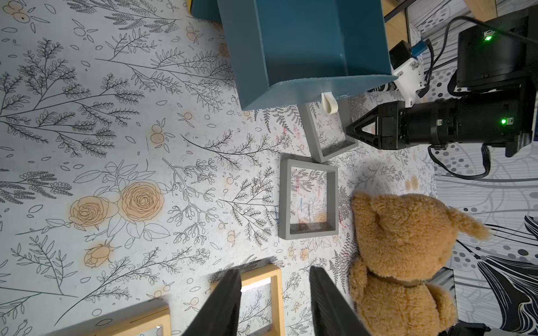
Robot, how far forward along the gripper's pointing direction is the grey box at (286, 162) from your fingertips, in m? Around 0.196m forward.
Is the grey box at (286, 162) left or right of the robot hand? Right, I think.
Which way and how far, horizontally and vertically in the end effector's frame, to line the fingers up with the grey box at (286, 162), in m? It's 0.022m to the right and 0.033m down in the gripper's frame.
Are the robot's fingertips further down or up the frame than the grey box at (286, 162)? The robot's fingertips are further down in the frame.
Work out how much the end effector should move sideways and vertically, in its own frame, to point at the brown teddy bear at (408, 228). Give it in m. Move 0.215m to the right and 0.124m down.
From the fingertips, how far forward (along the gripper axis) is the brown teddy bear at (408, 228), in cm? Looks like 16.3cm.
